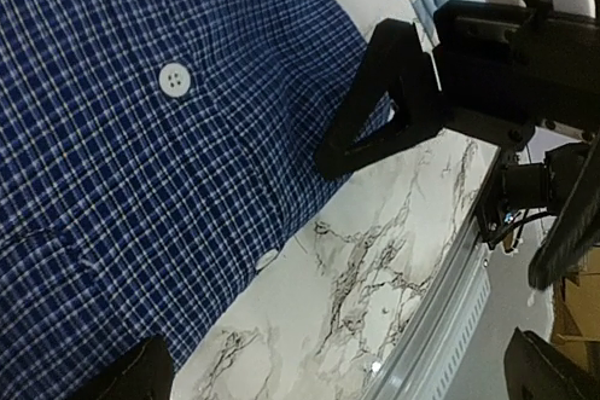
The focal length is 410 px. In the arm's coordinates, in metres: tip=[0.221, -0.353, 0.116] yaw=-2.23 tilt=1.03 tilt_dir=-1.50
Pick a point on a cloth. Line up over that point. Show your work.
Cloth: pixel (114, 207)
Going straight down, the gripper lands at: (190, 318)
Error right in the image ≈ -0.031 m
Error up in the image ≈ 0.040 m
Image right, in the arm's axes = (cos(yaw), sin(yaw)) = (cos(-2.23), sin(-2.23)) = (-0.612, -0.790)
Image up, in the arm's axes = (-sin(yaw), cos(yaw)) = (0.790, -0.612)
Move = error right × image right + error up × image up = -0.031 × (-0.612, -0.790) + 0.040 × (0.790, -0.612) = (0.051, 0.000) m
New position = tip + move = (0.221, -0.353) + (0.051, 0.000) = (0.272, -0.353) m
Length of the move = √(0.051² + 0.000²) = 0.051 m
Lined up before moving (within 0.02 m)? 0.051 ≥ 0.02, so no
